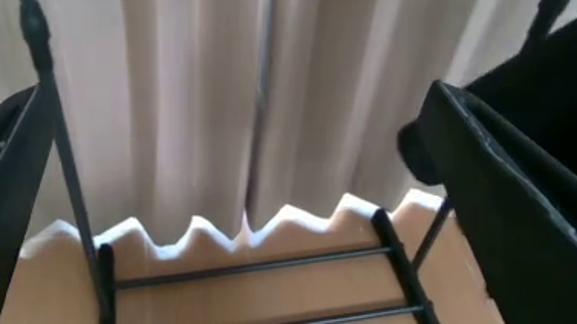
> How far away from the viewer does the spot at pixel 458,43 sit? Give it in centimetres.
about 103.9 cm
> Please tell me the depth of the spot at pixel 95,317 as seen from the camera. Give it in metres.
about 1.184 m
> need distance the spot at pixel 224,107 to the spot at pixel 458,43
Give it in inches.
about 18.9 in
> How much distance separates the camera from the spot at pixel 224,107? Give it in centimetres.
about 104.4 cm
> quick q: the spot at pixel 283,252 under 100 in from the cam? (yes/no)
yes
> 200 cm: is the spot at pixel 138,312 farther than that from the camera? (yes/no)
no
